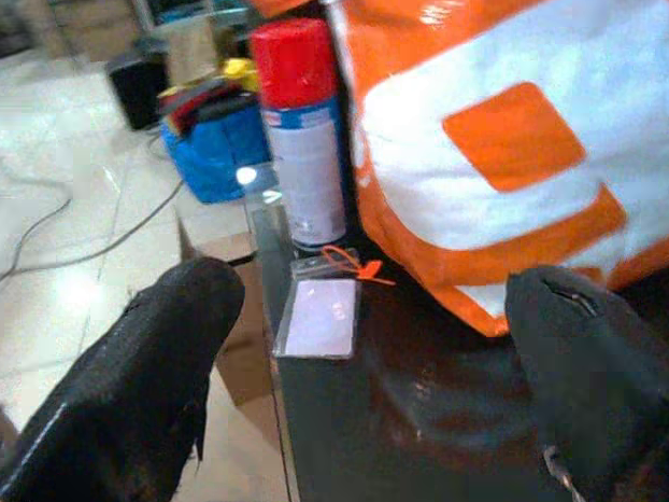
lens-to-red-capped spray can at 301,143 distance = 34.3 centimeters
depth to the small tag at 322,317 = 34.5 centimeters
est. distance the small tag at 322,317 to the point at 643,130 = 23.9 centimeters
